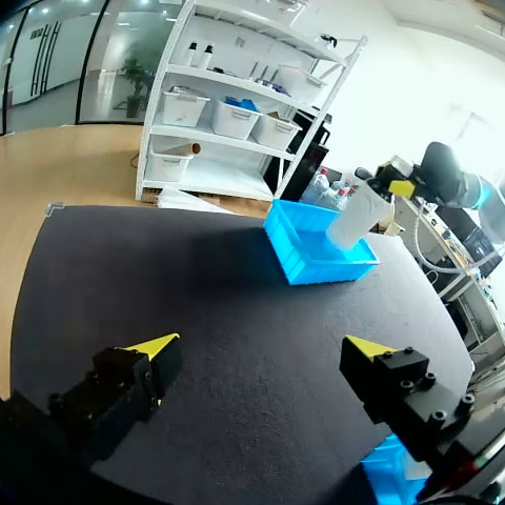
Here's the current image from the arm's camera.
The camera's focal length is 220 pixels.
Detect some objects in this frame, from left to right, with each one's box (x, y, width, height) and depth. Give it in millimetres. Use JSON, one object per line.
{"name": "white metal shelf", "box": [143, 157, 131, 45], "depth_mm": 1620}
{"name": "white storage bin", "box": [146, 146, 48, 36], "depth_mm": 1319}
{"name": "white metal shelf", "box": [150, 115, 145, 46], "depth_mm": 1207}
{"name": "cardboard tube", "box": [160, 143, 41, 13], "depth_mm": 1301}
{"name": "white storage bin", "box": [163, 92, 47, 35], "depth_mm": 1067}
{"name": "white metal shelf", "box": [166, 64, 153, 52], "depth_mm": 1058}
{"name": "white storage bin", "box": [213, 99, 49, 41], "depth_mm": 1203}
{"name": "white storage bin", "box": [252, 115, 50, 35], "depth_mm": 1354}
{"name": "blue plastic bin", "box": [264, 200, 115, 85], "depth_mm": 515}
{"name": "white storage bin", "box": [275, 65, 51, 40], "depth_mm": 1147}
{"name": "plastic bottle", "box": [300, 168, 29, 37], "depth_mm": 1943}
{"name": "plastic bottle", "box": [322, 187, 25, 24], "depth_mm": 1809}

